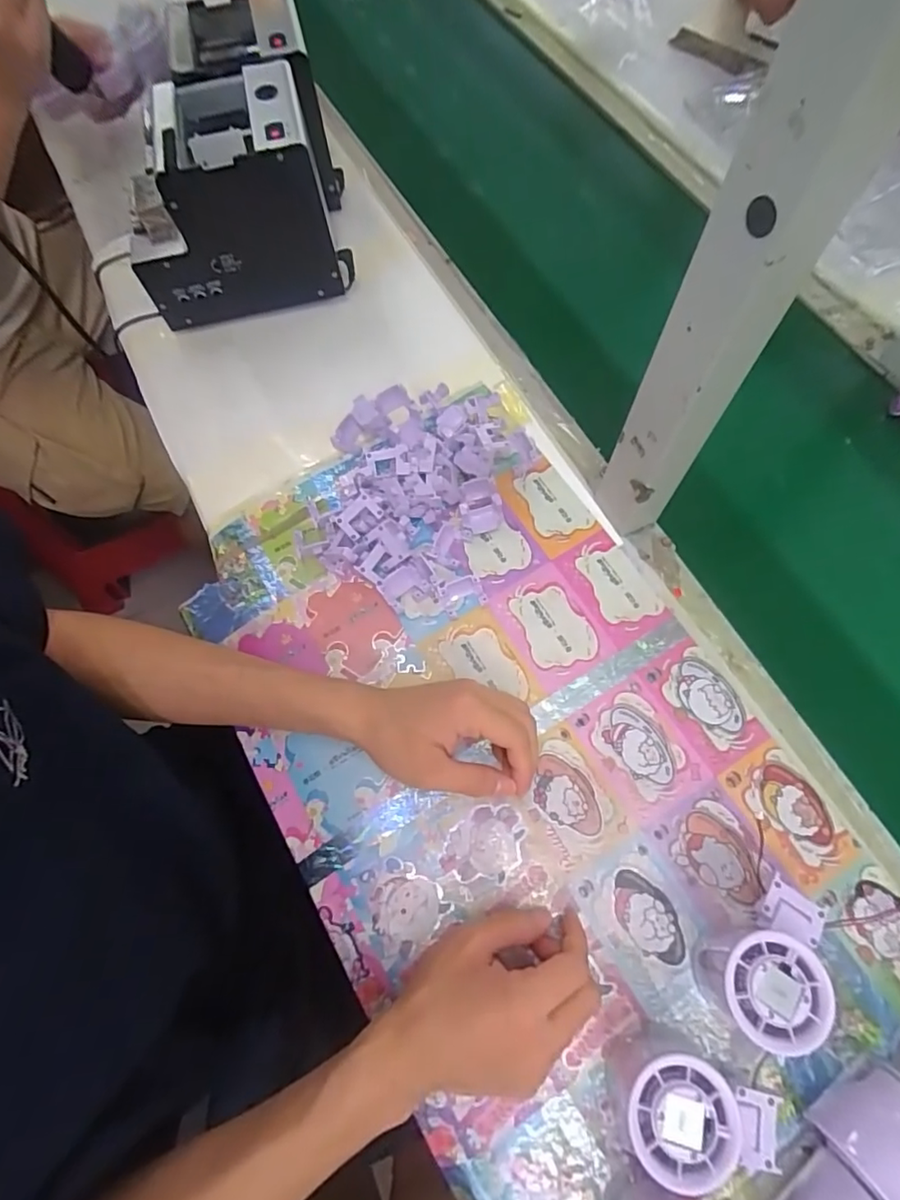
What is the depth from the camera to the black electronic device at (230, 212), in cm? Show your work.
Opposite edges: (201, 81), (252, 317)
Real size parallel to the image plane ≈ 23.9 cm
Size in the image = sqrt((252 - 201)^2 + (317 - 81)^2) = 241 px
Focal length ≈ 560 px
Distance = focal length * real size / size in the image = 560 * 23.9 / 241 = 55.5 cm
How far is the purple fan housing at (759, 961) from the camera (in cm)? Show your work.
Opposite edges: (711, 938), (815, 1051)
Real size parallel to the image plane ≈ 9.4 cm
Size in the image = sqrt((815 - 711)^2 + (1051 - 938)^2) = 154 px
Distance = focal length * real size / size in the image = 560 * 9.4 / 154 = 34.2 cm
